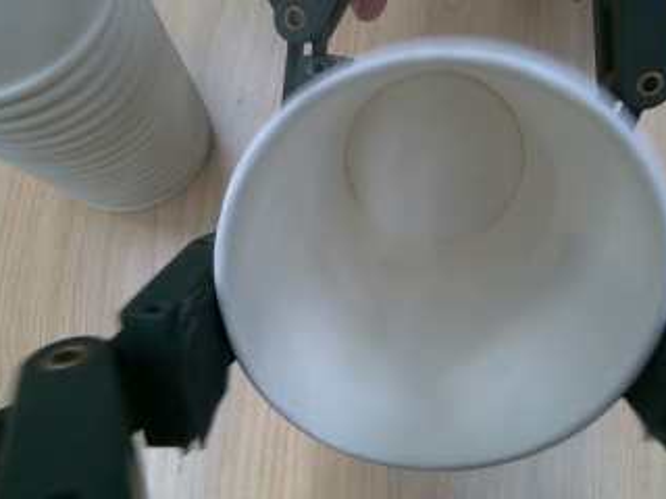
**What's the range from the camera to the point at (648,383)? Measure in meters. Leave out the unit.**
0.070

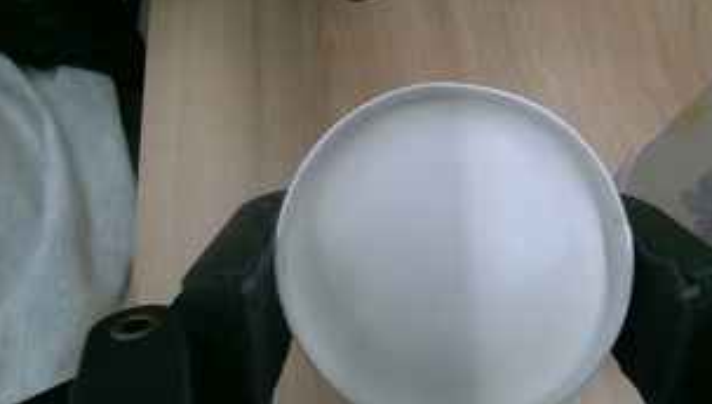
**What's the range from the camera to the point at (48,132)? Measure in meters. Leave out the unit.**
0.336

